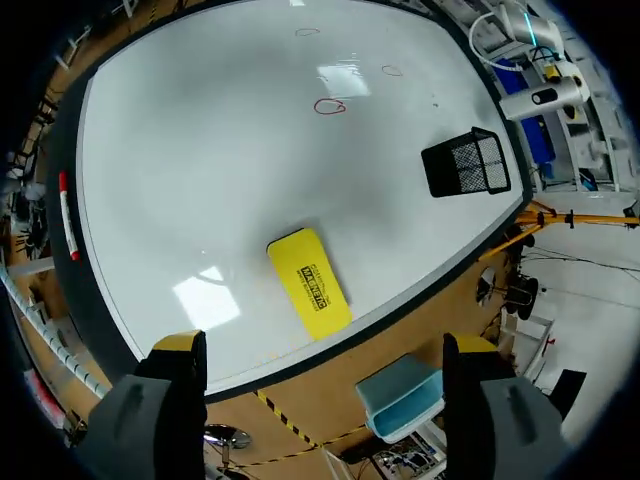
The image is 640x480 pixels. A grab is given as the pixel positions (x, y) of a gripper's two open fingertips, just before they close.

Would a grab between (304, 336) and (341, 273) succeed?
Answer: Yes

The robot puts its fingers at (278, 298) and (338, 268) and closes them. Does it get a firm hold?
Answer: Yes

